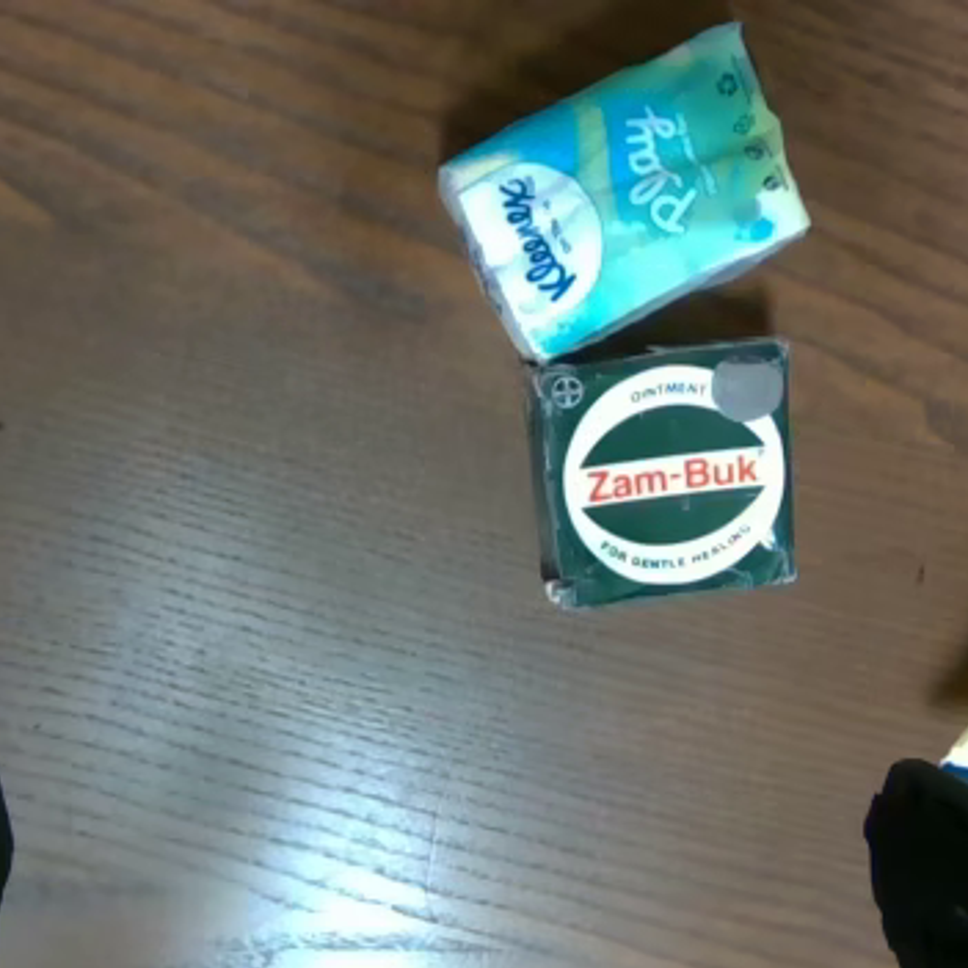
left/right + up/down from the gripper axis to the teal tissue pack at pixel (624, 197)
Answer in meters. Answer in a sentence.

The sideways and vertical offset from the gripper's axis to the teal tissue pack at pixel (624, 197) is 0.044 m right and 0.044 m up.

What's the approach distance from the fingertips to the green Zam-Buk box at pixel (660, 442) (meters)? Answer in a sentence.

Projected onto the approach axis, the distance from the fingertips to the green Zam-Buk box at pixel (660, 442) comes to 0.136 m.

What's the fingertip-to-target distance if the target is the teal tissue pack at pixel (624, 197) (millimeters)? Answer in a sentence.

From the fingertips, the distance to the teal tissue pack at pixel (624, 197) comes to 154 mm.

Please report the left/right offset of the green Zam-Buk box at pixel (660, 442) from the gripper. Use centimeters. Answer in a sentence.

Measured left/right from the fingertips, the green Zam-Buk box at pixel (660, 442) sits 5.7 cm right.

